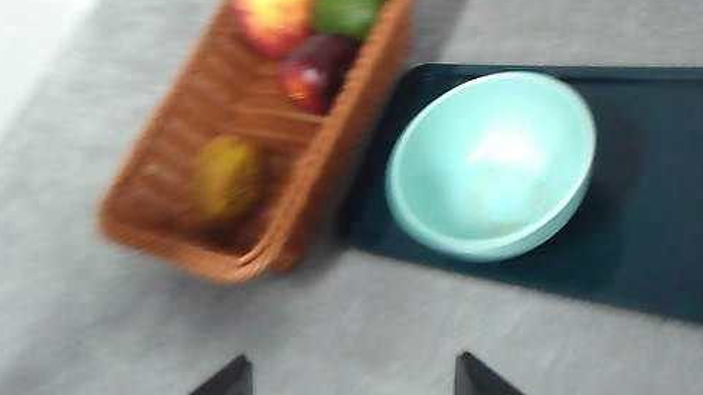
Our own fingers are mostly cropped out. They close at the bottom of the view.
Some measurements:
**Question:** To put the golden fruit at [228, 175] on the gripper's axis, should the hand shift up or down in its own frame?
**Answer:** To aim directly at the golden fruit at [228, 175], the end effector must shift, in its own frame, down.

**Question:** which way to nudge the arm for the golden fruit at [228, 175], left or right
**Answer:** Left, I think.

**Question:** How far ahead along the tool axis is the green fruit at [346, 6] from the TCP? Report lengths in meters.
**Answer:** 0.421 metres along the approach axis.

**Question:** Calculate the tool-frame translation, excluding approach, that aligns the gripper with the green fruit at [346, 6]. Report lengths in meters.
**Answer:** 0.003 metres to the left and 0.045 metres up, roughly.

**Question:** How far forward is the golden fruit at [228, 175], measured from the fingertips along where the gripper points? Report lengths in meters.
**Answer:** Roughly 0.356 metres ahead of the tips.

